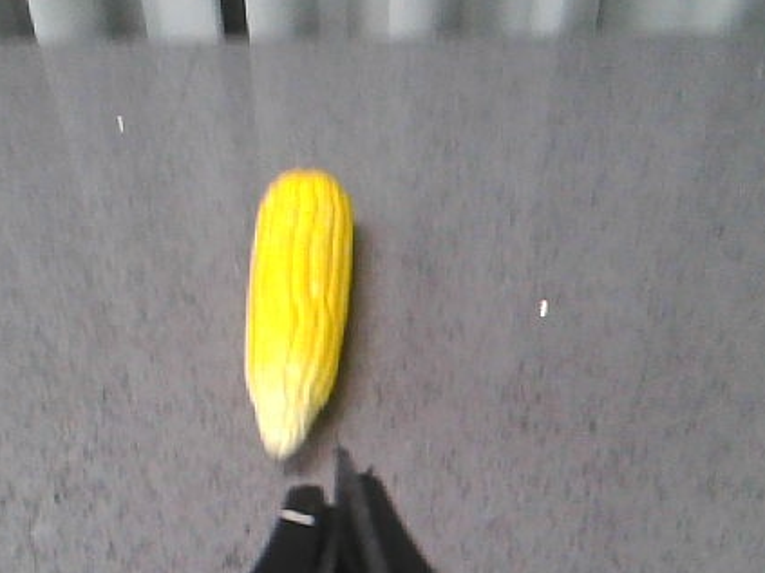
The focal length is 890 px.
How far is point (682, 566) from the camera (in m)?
0.34
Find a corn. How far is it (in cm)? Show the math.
Pixel: (302, 244)
Opposite edges: (247, 309), (346, 318)
Size in the image = sqrt((346 - 247)^2 + (318 - 309)^2) = 99 px
Actual size: about 4.6 cm
Distance from the camera = focal length * actual size / size in the image = 890 * 4.6 / 99 = 41.4 cm
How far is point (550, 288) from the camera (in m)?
0.47
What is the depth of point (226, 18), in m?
0.72
